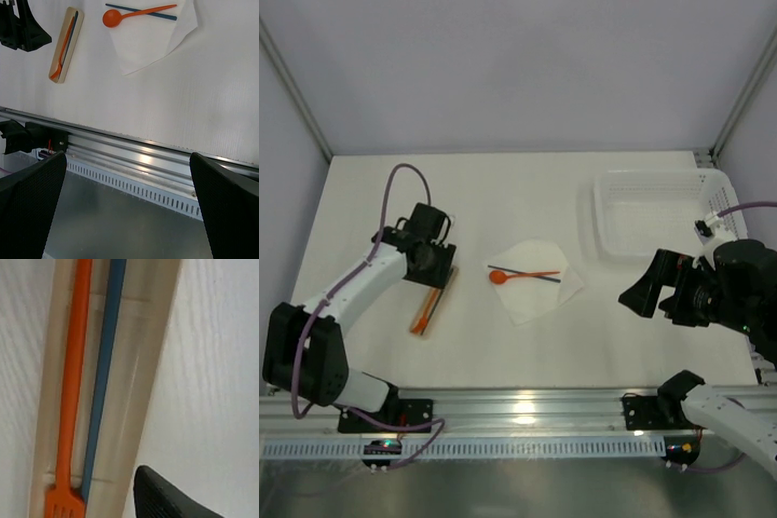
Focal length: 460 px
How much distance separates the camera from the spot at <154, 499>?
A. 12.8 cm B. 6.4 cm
A
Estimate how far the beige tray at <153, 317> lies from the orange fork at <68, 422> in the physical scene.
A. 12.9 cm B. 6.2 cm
B
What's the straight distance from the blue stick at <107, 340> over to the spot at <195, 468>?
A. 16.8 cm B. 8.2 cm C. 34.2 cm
B
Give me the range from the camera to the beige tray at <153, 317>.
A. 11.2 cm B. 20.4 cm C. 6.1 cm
B
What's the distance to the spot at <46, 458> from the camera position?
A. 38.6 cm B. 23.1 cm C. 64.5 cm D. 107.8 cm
B
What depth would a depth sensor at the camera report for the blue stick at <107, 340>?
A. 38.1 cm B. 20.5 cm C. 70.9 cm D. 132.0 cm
B
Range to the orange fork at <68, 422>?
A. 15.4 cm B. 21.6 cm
B
